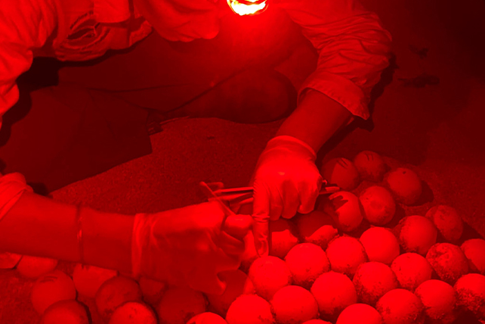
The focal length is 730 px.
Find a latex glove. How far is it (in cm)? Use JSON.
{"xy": [189, 246], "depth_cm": 75.0}
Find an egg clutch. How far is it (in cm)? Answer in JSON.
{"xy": [301, 280], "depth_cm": 77.5}
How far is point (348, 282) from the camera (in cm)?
75.8
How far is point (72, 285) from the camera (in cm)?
79.4
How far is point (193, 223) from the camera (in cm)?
74.5
